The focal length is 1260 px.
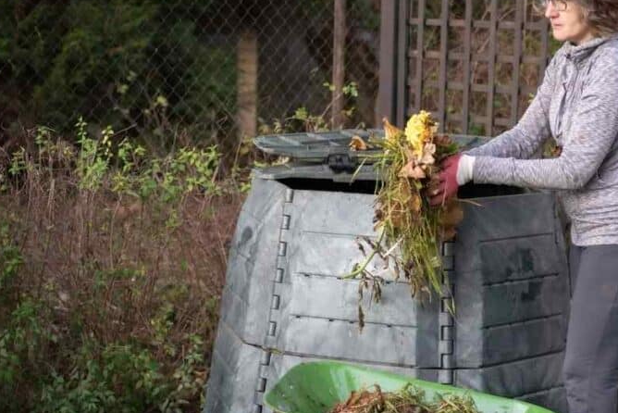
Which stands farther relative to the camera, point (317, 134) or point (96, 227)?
point (96, 227)

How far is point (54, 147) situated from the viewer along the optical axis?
214 inches

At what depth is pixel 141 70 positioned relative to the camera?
30.6ft

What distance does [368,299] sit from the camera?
4.04 m

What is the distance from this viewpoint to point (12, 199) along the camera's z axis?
5.36 metres

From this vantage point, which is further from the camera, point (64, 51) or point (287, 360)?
point (64, 51)

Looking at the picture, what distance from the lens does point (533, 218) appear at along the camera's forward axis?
165 inches

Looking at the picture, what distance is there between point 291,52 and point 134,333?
5498 mm

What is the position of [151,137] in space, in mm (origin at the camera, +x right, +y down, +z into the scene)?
(-1120, -489, 9015)

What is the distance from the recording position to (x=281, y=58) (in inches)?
419

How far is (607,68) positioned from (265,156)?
3811 millimetres

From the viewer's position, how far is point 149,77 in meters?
9.15

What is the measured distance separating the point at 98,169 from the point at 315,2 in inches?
194

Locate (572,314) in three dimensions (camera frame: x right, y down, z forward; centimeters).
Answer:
(82, 33, 390)

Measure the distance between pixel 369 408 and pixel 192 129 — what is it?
221 inches

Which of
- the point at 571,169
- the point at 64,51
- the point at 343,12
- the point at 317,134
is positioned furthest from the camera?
the point at 64,51

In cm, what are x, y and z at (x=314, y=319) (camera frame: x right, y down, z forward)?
(2, 37, 411)

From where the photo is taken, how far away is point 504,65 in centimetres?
818

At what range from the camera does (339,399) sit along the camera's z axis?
389cm

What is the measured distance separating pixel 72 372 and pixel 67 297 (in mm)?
335

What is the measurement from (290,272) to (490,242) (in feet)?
2.17

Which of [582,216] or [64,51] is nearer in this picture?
[582,216]

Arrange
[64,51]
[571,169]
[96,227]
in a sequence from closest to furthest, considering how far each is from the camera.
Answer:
1. [571,169]
2. [96,227]
3. [64,51]
